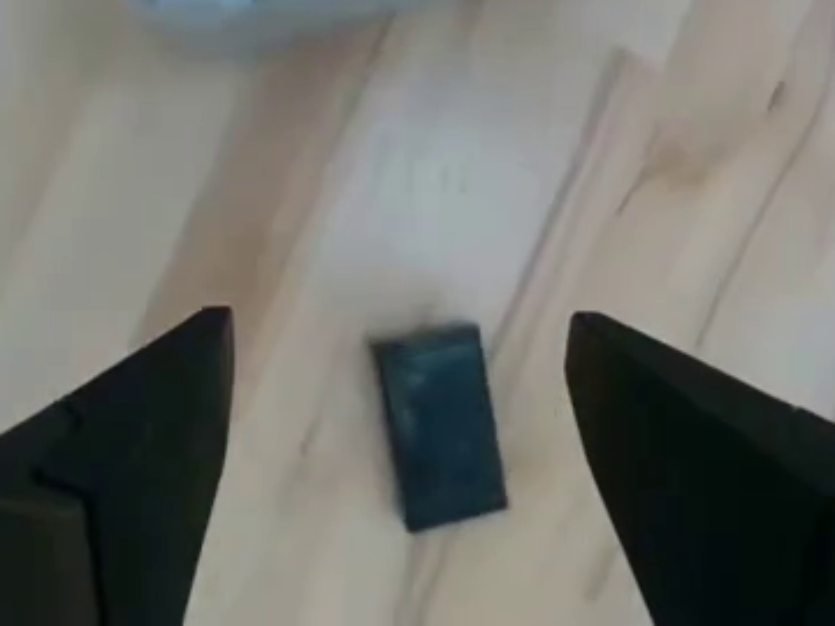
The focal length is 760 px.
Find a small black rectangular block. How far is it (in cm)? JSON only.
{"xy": [432, 360], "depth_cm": 24.2}
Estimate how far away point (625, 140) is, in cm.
26.9
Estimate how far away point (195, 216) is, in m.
0.246
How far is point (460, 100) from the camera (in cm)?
25.9
